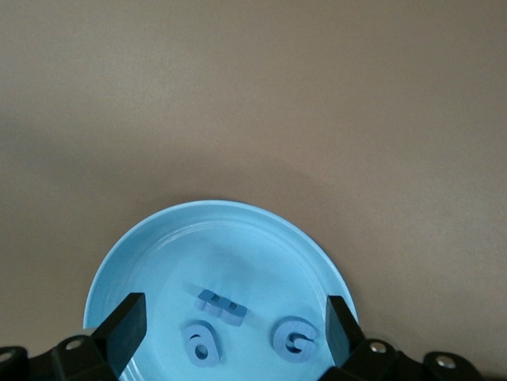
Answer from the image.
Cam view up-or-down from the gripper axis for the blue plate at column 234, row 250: Up
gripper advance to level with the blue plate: 6.9 cm
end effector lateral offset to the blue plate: Left by 0.6 cm
